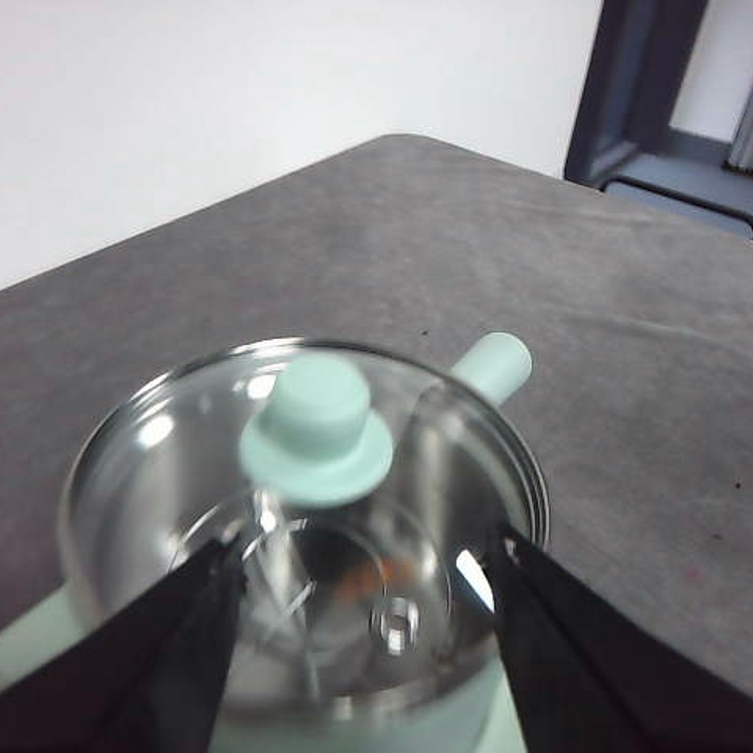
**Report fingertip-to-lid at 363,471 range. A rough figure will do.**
Approximately 10 cm

